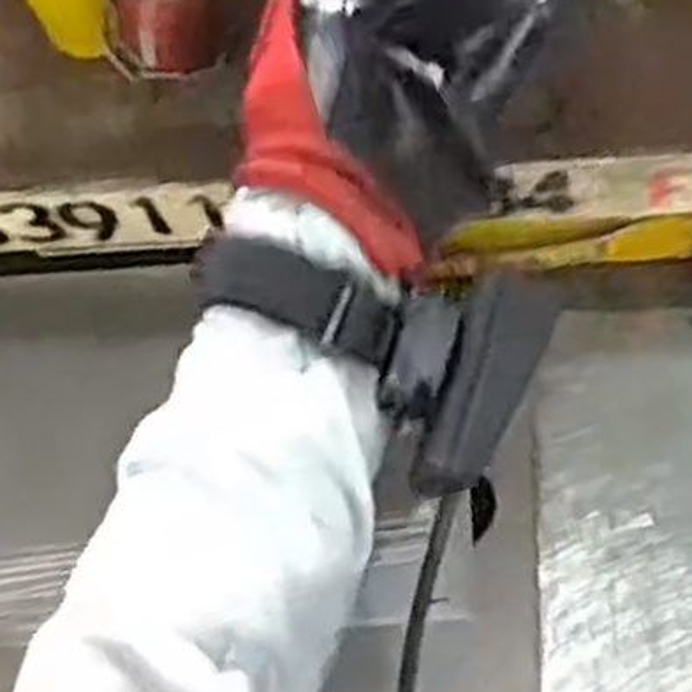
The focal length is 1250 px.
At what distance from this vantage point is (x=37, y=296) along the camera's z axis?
63.1cm

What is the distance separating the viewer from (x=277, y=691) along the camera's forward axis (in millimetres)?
335

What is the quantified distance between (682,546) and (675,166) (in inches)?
7.09

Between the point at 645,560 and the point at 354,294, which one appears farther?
the point at 645,560

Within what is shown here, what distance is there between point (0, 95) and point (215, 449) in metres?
0.274

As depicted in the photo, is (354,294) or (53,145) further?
(53,145)

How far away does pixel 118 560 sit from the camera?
0.337 m

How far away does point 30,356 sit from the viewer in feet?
2.063

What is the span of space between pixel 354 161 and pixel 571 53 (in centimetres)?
18.0

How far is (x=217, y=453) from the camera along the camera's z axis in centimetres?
35.1

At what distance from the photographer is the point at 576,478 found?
0.590 meters

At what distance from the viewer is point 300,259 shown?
0.377 meters

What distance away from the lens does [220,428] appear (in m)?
0.356

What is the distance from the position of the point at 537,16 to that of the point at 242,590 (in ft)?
0.731

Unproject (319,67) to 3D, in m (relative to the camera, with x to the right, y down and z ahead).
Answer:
(-0.007, -0.083, 0.402)

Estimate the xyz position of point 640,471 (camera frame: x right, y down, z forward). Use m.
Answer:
(0.140, 0.059, 0.587)

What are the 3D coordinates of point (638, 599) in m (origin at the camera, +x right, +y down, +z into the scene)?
(0.137, 0.119, 0.570)

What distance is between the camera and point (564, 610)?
0.571 metres

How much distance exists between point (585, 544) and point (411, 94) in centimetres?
24.9
